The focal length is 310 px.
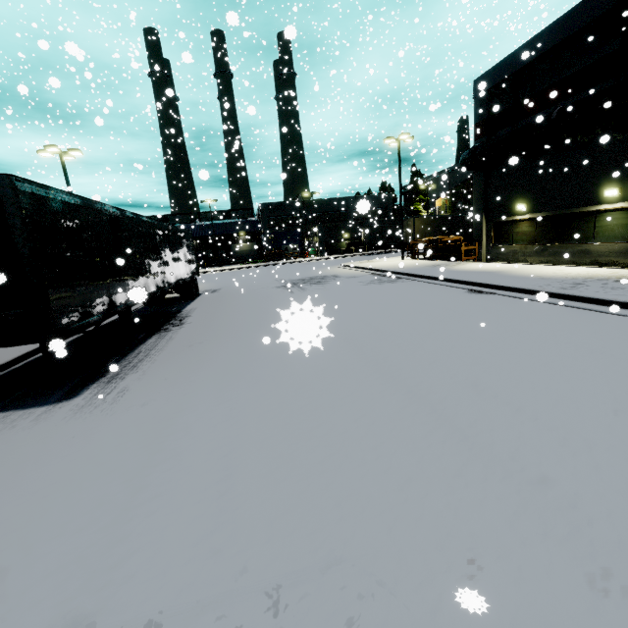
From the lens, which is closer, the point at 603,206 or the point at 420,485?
the point at 420,485

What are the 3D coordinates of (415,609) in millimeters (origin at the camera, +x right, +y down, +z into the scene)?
(668, 1947, 2066)

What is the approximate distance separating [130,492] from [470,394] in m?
4.54

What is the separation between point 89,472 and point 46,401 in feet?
10.7

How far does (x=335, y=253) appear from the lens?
51344 mm

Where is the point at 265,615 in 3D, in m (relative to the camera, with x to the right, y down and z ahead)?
(-0.33, 2.04, 2.12)

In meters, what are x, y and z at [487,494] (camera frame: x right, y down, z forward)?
(1.61, 1.67, 2.91)

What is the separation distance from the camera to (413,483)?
3.11m

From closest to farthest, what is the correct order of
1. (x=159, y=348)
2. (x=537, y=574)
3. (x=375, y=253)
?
(x=537, y=574) → (x=159, y=348) → (x=375, y=253)

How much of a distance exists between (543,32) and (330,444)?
21.3 metres

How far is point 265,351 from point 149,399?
8.92 feet

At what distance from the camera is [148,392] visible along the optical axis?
5.90m

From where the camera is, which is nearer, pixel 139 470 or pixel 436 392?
pixel 139 470

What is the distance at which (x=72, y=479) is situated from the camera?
370cm

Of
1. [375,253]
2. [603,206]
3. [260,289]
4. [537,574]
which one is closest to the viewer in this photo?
[537,574]

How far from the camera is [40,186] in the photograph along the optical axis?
5.95 metres

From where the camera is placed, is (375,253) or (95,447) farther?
(375,253)

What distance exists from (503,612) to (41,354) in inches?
459

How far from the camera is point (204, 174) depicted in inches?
182

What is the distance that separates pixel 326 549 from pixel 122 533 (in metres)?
1.91

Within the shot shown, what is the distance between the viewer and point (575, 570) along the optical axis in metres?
2.20

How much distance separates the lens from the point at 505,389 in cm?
474

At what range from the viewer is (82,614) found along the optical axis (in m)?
2.24
